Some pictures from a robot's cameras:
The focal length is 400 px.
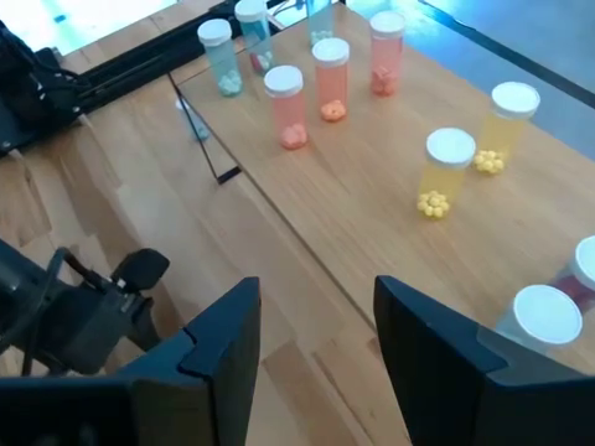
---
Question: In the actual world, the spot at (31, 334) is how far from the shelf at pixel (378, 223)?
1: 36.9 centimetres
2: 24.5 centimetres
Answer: 2

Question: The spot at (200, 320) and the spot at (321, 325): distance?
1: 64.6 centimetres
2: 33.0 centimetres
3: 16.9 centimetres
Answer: 2

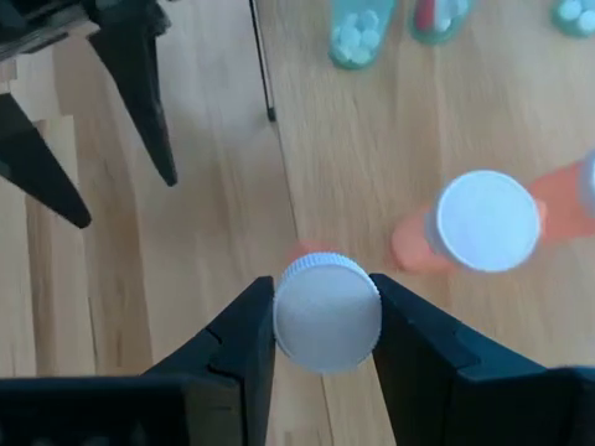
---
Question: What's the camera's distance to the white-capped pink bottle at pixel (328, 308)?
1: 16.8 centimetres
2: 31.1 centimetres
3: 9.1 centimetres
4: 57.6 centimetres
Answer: 3

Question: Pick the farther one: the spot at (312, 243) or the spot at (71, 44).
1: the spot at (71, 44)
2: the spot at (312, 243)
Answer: 1

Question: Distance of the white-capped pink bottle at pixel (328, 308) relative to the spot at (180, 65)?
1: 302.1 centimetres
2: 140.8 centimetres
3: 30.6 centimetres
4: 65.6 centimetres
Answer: 3

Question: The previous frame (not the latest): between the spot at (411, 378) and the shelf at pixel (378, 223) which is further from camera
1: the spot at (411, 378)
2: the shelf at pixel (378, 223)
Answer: 2

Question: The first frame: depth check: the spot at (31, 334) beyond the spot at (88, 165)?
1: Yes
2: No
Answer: 2

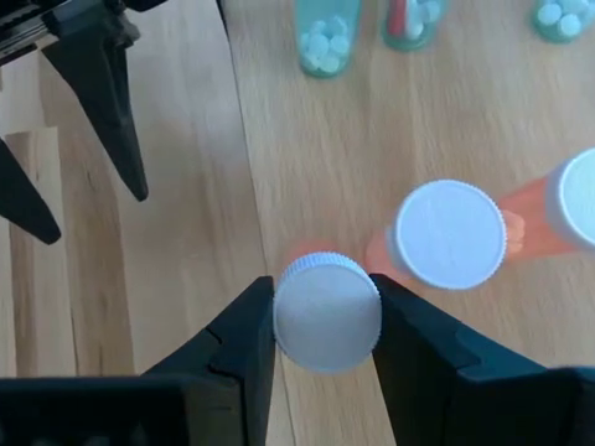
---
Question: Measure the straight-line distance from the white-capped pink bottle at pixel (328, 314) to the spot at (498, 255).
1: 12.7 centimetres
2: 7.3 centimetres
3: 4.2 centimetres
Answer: 3

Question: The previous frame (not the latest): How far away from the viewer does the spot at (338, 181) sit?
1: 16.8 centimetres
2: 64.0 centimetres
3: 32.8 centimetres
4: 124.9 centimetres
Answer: 1

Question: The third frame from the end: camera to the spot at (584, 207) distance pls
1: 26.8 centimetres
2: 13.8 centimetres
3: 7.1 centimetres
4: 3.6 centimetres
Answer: 1

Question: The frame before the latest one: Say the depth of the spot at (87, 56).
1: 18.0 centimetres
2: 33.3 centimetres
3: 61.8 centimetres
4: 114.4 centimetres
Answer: 2

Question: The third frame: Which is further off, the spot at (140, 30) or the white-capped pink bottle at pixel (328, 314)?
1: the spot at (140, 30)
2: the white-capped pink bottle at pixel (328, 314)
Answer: 1

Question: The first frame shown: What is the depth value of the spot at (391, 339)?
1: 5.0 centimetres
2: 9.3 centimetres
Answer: 2

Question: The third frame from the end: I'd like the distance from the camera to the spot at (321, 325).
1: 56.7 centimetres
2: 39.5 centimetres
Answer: 2

